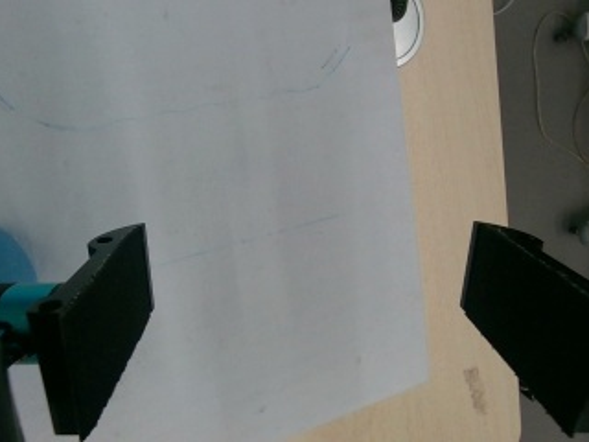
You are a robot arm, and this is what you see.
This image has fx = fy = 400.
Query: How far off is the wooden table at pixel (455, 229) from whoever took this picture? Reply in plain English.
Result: Seen from the camera, the wooden table at pixel (455, 229) lies at a depth of 28.8 cm.
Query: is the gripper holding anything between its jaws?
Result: no, it's empty
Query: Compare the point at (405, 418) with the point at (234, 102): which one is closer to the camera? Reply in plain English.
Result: Of the point at (405, 418) and the point at (234, 102), the camera is closer to the point at (234, 102).
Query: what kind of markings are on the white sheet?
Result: it has faint, thin blue lines drawn across it.
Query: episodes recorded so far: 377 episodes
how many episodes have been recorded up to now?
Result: 377 episodes have been recorded so far.
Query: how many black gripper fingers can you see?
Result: two
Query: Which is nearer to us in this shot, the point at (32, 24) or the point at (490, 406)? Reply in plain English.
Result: Depth-wise, of the point at (32, 24) and the point at (490, 406), the nearer is the point at (32, 24).
